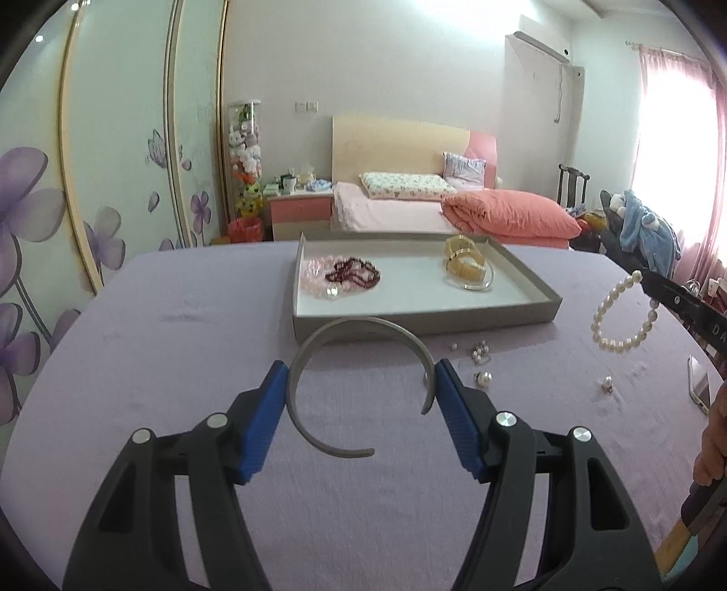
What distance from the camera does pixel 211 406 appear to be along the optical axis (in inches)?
7.70

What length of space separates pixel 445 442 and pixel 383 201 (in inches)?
68.58

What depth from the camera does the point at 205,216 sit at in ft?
5.289

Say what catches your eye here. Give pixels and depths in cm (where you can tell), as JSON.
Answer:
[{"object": "yellow band", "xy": [466, 262]}, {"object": "grey metal open bangle", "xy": [359, 322]}, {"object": "grey tray", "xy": [427, 314], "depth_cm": 26.3}, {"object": "thin clear hoop", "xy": [477, 286]}]

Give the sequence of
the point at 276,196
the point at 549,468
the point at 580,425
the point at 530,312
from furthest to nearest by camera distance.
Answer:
1. the point at 276,196
2. the point at 530,312
3. the point at 580,425
4. the point at 549,468

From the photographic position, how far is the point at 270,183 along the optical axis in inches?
80.70

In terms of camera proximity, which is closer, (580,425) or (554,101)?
(580,425)

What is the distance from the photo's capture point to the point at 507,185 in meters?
2.383

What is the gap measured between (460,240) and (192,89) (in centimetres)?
176.7

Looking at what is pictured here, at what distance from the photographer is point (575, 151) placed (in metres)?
2.086

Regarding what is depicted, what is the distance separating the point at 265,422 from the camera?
0.083m

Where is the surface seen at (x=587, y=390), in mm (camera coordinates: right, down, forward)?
(241, 101, 214)

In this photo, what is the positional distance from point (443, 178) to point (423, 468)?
231.7 centimetres

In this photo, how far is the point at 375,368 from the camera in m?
0.247

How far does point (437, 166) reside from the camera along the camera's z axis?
2.119m

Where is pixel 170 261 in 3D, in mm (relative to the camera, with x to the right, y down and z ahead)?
(-334, -61, 398)

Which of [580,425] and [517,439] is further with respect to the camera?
[580,425]

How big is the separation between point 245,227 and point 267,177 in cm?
46.8
